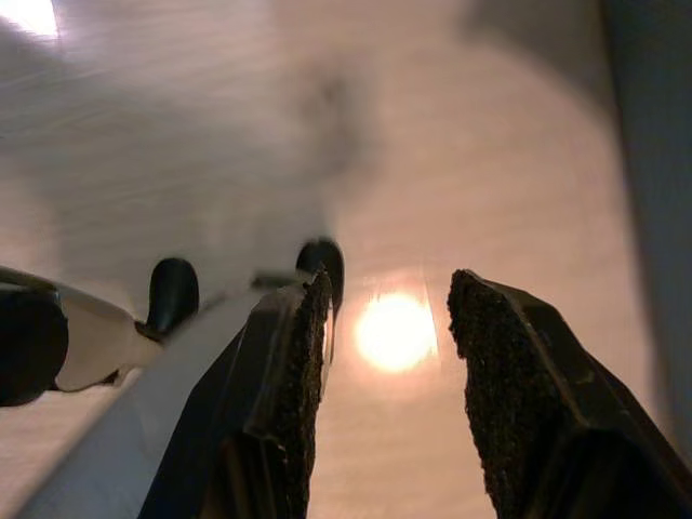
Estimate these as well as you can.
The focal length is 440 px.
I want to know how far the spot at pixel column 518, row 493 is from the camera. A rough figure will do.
69 millimetres

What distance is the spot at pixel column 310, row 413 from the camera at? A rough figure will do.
83 millimetres

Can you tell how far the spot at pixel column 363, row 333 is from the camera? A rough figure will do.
622 millimetres

